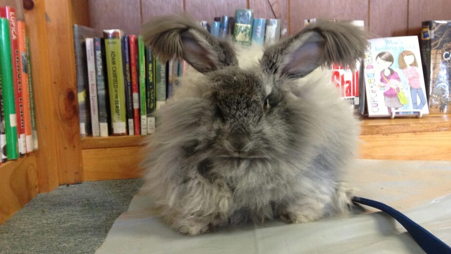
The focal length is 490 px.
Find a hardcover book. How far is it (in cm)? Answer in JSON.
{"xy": [25, 85], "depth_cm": 86.4}
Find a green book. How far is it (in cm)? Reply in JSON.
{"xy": [32, 96], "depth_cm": 89.6}
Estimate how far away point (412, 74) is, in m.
1.123
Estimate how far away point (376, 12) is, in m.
1.208
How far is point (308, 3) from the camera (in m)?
1.187
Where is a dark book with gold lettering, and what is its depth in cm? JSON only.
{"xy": [450, 63], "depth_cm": 114.5}
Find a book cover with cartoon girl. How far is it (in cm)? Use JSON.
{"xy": [394, 76], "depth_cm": 111.9}
